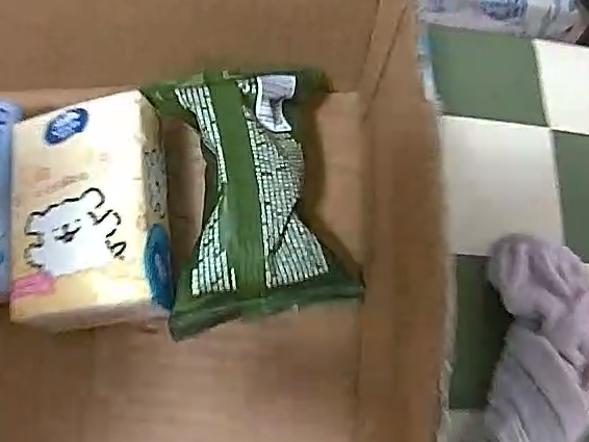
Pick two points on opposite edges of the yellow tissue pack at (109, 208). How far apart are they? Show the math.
True span ≈ 6.7 cm
Endpoints: (10, 212), (167, 207)
Apparent span = √((167 − 10)² + (212 − 207)²) = 157 px
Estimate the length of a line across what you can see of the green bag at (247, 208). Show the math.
True span ≈ 10.4 cm
Endpoints: (222, 72), (268, 315)
Apparent span = √((268 − 222)² + (315 − 72)²) = 247 px
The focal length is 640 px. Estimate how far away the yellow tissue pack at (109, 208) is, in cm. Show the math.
Depth = focal length × true span / apparent span = 640 × 6.7 / 157 = 27.3 cm
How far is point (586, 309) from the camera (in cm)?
23.8
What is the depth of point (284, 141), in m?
0.255
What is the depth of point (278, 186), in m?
0.246
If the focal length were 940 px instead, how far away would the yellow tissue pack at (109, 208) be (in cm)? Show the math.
Depth = focal length × true span / apparent span = 940 × 6.7 / 157 = 40.1 cm
